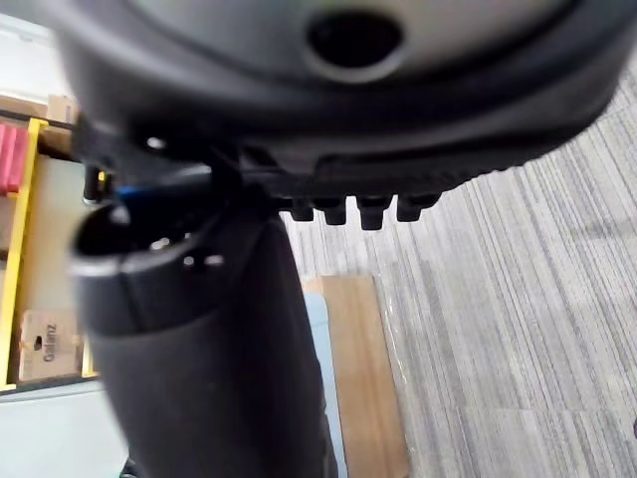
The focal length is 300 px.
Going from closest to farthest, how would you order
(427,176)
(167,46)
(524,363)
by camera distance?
(167,46) → (427,176) → (524,363)

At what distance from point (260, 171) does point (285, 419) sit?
5.5cm

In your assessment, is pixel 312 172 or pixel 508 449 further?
pixel 508 449

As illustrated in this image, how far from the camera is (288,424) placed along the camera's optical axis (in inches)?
2.67

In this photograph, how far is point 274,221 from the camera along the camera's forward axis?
2.69 inches

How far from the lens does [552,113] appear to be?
6.0 centimetres

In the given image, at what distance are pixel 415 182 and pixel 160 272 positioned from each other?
61 mm

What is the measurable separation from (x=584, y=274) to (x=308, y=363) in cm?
75.5

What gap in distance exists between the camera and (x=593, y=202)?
600mm

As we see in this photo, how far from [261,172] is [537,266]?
77.6 centimetres

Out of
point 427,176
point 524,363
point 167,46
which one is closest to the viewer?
point 167,46

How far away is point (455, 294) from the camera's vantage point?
785 mm

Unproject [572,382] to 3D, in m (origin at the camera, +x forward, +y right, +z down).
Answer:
(0.612, 0.512, 0.286)

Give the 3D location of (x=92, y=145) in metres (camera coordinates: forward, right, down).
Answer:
(0.061, -0.048, -0.020)

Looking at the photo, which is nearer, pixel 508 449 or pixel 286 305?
pixel 286 305

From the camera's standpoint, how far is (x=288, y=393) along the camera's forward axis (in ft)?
0.221

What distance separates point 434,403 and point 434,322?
0.216 metres

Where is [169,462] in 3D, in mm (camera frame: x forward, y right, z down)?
(61, -32, 45)

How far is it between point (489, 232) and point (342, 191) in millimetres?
772

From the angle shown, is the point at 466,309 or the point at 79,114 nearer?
the point at 79,114

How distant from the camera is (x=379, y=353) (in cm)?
86.8

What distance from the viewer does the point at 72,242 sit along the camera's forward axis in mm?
58

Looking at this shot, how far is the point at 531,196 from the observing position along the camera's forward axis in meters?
0.678
